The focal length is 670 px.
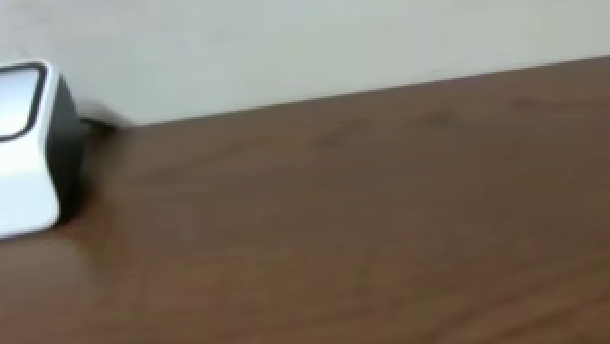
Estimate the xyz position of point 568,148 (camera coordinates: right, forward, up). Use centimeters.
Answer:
(19.1, 45.9, 1.7)

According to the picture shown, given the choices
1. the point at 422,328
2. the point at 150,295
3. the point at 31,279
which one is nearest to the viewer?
the point at 422,328

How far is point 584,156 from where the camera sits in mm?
447

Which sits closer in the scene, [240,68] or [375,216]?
[375,216]

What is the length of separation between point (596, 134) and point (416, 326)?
0.768 feet

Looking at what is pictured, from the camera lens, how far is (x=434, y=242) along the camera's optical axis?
39.7cm

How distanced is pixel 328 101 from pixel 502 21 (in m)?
0.17

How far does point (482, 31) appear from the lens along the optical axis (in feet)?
1.92

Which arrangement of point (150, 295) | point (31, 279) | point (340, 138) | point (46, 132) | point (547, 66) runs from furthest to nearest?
point (547, 66) > point (340, 138) > point (46, 132) > point (31, 279) > point (150, 295)

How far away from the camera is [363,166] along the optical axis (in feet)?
1.62

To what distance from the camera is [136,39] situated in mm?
601

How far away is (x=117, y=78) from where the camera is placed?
0.62 meters

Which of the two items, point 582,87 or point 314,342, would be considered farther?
point 582,87

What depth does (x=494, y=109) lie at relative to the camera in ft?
1.75

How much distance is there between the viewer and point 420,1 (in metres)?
0.57

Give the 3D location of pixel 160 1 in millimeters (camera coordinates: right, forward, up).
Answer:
(-116, 584, 142)

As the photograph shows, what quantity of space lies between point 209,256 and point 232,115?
21.4 cm

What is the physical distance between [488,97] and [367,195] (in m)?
0.17

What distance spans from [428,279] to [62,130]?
31.1cm

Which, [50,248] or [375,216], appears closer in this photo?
[375,216]

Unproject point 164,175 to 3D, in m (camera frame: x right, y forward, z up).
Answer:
(-0.105, 0.542, -0.003)

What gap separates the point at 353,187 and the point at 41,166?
207 mm

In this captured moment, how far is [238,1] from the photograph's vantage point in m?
0.58
